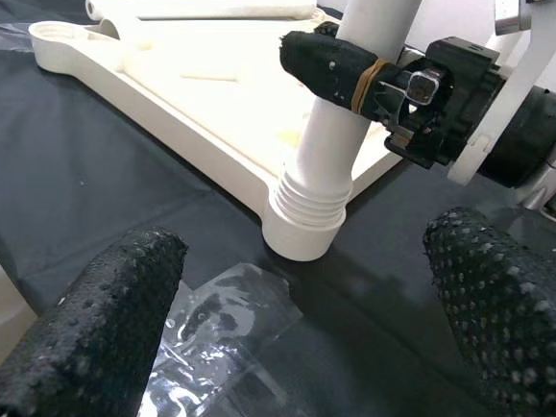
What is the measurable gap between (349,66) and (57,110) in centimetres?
30.0

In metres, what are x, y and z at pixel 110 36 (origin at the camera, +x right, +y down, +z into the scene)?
(-0.191, -0.196, 0.439)

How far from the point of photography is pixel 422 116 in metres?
0.18

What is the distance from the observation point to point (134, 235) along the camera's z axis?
0.08m

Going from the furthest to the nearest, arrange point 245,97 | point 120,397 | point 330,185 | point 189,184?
point 245,97
point 189,184
point 330,185
point 120,397

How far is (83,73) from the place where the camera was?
39.1 cm

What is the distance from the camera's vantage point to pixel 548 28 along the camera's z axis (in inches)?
5.87

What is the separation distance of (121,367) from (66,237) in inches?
8.40

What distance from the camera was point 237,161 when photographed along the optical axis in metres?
0.31

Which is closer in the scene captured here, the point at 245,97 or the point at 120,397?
the point at 120,397

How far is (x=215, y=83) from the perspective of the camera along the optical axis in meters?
0.44

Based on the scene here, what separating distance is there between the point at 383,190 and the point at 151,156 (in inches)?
8.44

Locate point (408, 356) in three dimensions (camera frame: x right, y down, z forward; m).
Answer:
(0.078, 0.089, 0.234)

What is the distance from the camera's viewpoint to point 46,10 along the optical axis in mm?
582

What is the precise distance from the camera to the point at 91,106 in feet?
1.23

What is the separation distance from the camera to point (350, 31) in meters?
0.19

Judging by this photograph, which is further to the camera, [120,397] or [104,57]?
[104,57]

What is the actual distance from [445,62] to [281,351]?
16.9 centimetres

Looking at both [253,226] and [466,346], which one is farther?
[253,226]

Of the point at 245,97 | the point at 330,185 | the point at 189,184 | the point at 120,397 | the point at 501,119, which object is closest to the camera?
the point at 120,397

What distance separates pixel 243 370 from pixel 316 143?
0.13 m

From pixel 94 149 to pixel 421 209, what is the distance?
29.3 centimetres

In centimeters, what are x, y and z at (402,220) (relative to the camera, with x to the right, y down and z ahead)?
(10.9, 1.1, 34.1)
